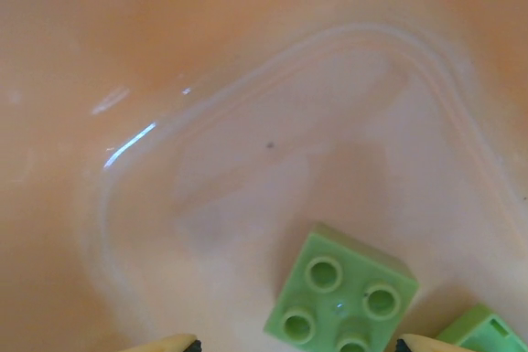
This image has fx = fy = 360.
After swapping the light green lego @ (480, 331) with the square green brick @ (344, 299), is the light green lego @ (480, 331) on the left or right side of the square green brick @ (344, 299), as seen by the camera?
left
Making a two-panel strip of the light green lego @ (480, 331) and the square green brick @ (344, 299) arranged as they are in the photo, which panel goes on the left, the square green brick @ (344, 299) or the light green lego @ (480, 331)?
the square green brick
